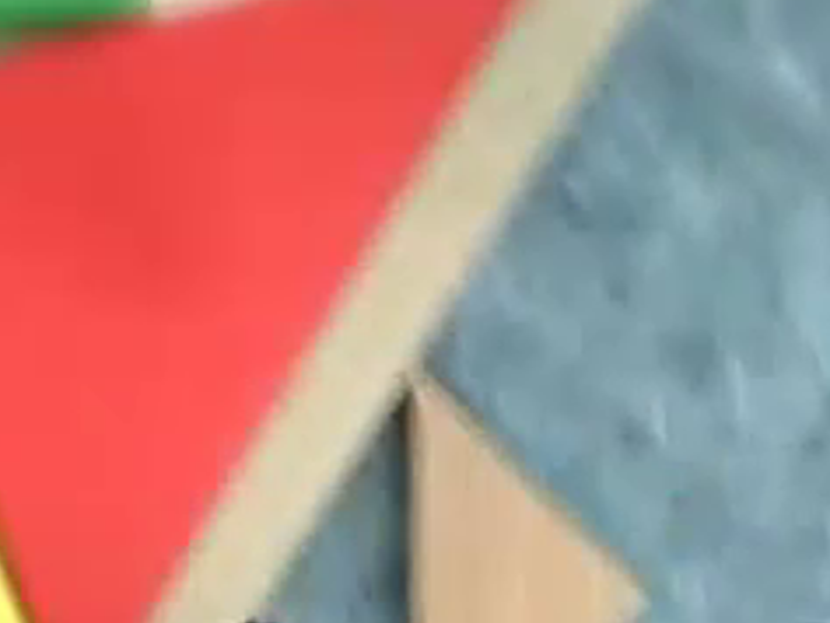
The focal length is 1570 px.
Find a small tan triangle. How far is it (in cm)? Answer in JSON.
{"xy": [495, 582], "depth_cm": 16.4}
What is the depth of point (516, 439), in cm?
16.4
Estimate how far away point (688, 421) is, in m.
0.16
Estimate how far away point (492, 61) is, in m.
0.14
